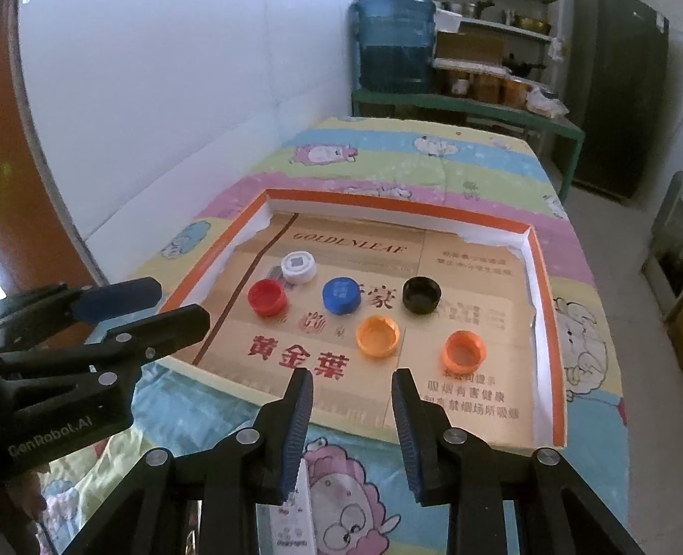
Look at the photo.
(1) checking depth order, pixel (196, 288) or pixel (115, 395) nearer the camera?
Solution: Pixel (115, 395)
(2) Estimate the distance between the camera and pixel (214, 163).
Solution: Approximately 41.1 cm
(3) Which of pixel (388, 535) and pixel (338, 461) is at the greater distance from the camera?
Solution: Pixel (338, 461)
(4) Depth to pixel (505, 141), please.
Solution: Approximately 57.0 cm
(5) Is the gap between the camera and pixel (346, 315) smaller than 51 cm? Yes or no?
Solution: Yes
(6) Tell me the distance between pixel (196, 288) and pixel (388, 535).
Solution: Approximately 24.3 cm
